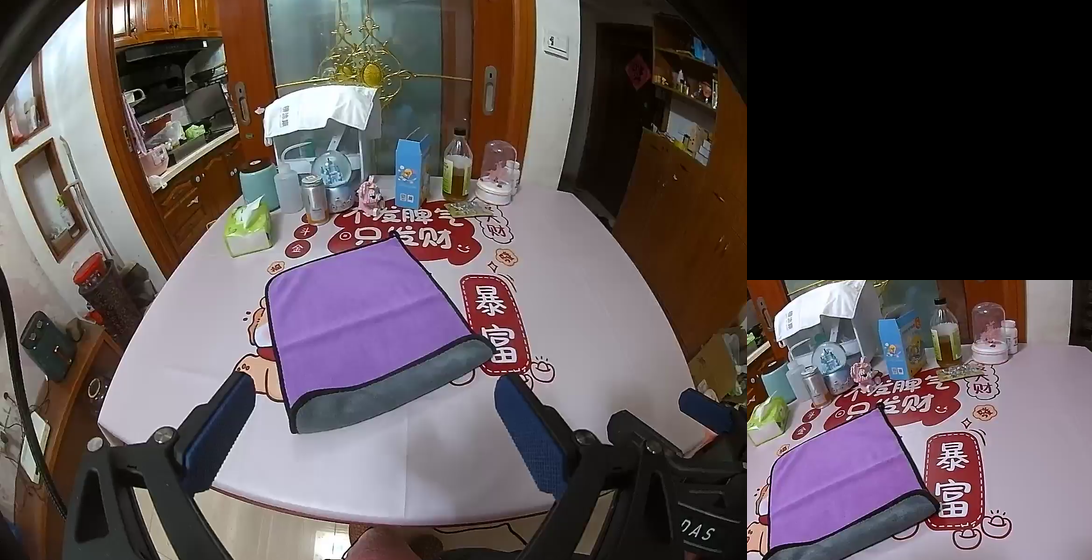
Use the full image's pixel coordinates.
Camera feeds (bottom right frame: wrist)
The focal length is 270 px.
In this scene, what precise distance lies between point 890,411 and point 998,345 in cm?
36.2

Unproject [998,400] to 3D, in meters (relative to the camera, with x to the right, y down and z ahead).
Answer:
(0.176, -0.050, 0.586)

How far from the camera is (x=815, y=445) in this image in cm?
56.7

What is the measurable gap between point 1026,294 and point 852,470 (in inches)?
29.51

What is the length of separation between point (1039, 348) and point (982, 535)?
691mm

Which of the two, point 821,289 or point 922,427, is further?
point 821,289

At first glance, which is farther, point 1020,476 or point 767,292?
point 767,292

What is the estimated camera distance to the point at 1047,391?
594mm

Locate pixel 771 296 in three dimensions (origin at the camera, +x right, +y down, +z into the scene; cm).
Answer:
(-55.7, -51.6, 84.1)

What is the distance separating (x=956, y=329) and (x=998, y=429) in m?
0.332

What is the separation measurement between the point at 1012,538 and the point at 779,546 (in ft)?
1.149

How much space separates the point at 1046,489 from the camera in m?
0.373

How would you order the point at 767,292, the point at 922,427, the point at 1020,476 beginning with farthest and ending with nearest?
the point at 767,292 > the point at 922,427 > the point at 1020,476

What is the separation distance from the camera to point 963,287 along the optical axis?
0.814 meters

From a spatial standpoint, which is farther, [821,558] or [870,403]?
[870,403]

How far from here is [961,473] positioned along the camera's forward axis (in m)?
0.431

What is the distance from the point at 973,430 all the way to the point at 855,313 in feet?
1.587

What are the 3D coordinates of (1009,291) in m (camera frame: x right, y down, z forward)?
(0.270, -0.435, 0.765)

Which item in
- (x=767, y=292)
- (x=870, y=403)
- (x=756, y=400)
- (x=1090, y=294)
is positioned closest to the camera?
(x=870, y=403)

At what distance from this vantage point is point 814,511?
0.414 m

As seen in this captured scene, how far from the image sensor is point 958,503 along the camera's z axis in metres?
0.382

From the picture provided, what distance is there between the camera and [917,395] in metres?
0.658

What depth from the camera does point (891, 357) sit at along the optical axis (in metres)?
0.707
